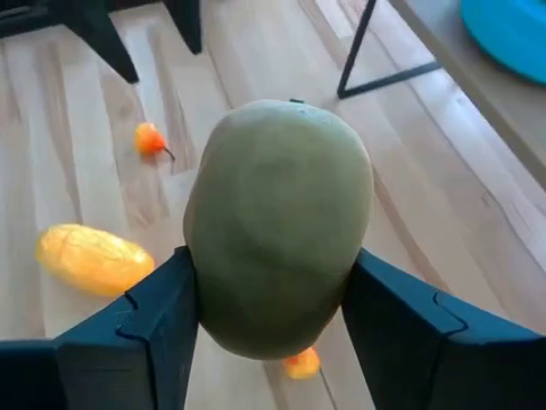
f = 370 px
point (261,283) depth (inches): 3.5
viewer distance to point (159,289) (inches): 3.0
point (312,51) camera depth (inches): 18.7
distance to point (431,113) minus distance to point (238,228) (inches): 14.0
